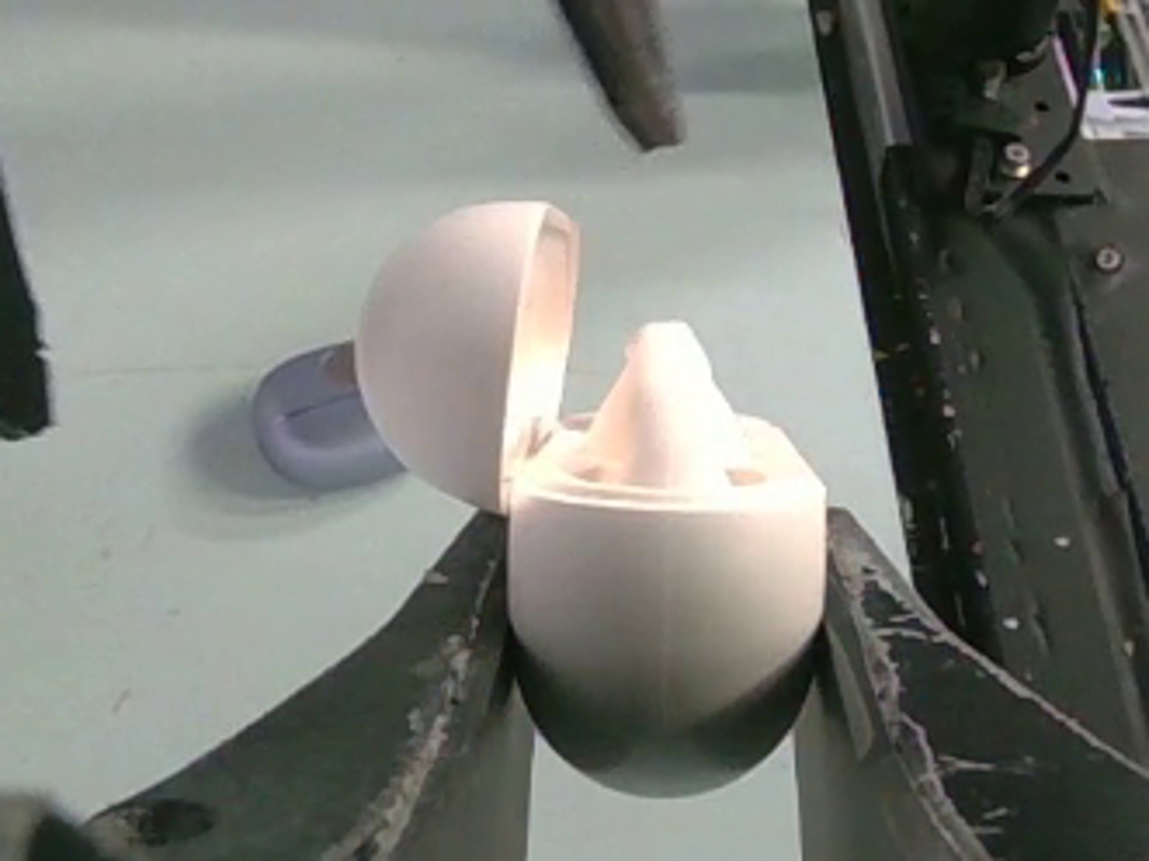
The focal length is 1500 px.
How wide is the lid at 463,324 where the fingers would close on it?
1.7 cm.
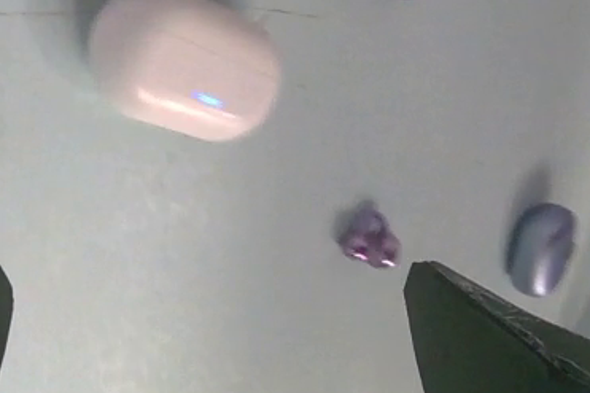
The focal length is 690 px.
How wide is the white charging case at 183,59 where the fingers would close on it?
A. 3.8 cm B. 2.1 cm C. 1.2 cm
A
